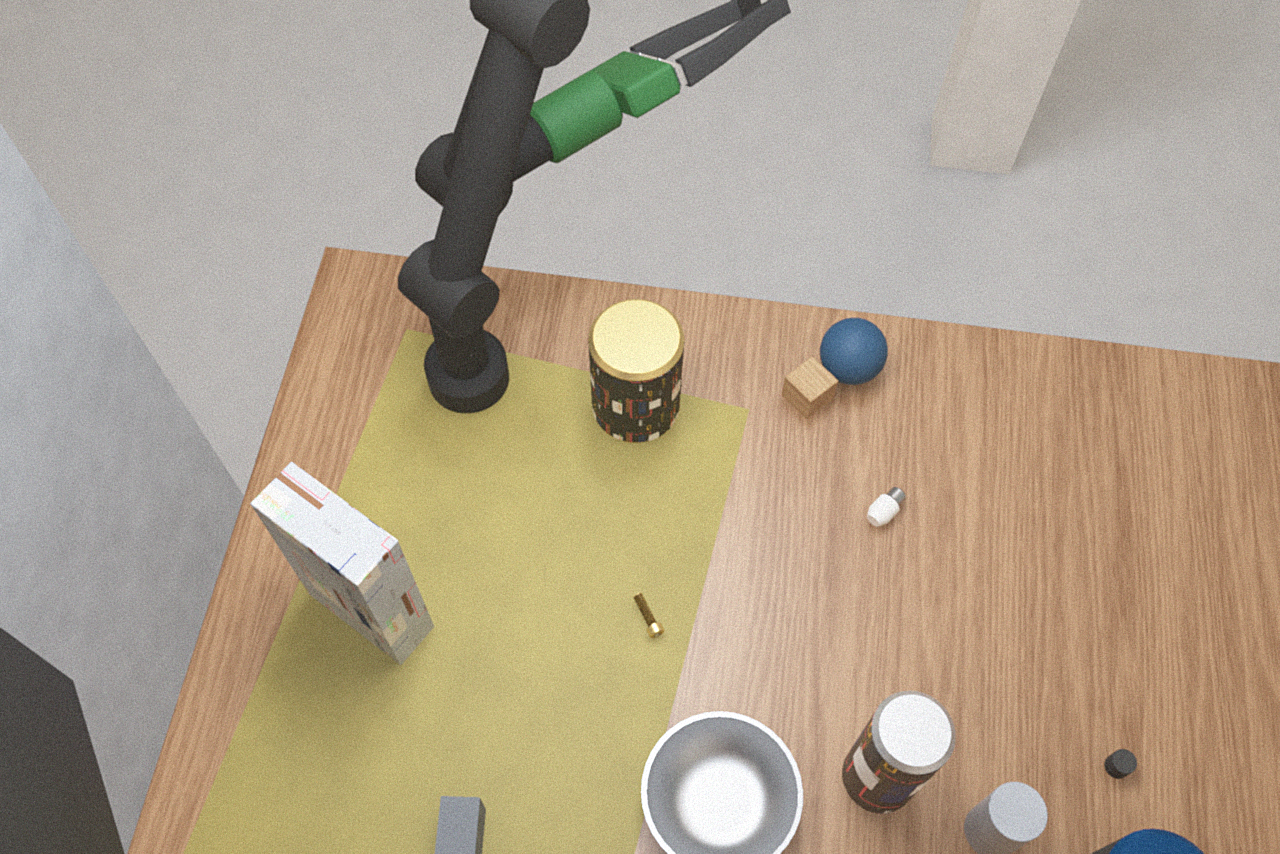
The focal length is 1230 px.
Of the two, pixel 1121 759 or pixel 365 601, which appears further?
pixel 1121 759

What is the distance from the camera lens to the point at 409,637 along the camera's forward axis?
0.910m

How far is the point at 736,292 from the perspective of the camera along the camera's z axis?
1930mm

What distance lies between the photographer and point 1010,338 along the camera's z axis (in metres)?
1.072

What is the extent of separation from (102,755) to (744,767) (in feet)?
2.768

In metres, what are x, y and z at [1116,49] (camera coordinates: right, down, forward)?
(0.847, -0.671, 2.182)

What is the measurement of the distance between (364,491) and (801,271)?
110.8cm

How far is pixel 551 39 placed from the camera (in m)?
0.774

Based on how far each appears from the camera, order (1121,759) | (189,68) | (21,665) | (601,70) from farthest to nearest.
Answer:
(189,68), (601,70), (1121,759), (21,665)

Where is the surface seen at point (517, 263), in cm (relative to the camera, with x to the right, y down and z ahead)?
(-19.5, -26.0, 195.4)

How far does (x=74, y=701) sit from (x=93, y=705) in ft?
1.897

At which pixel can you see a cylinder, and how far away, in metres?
(1006, 819), 0.810 metres

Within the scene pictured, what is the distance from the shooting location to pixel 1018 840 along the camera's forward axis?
0.804 meters

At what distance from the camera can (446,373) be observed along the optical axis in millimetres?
1008

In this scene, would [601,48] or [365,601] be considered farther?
[601,48]

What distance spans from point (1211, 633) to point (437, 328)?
64.1cm

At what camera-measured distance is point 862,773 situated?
2.707ft

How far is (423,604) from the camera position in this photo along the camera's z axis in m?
0.897

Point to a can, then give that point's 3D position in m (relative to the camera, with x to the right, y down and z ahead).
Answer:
(898,751), at (0.162, 0.203, 0.767)
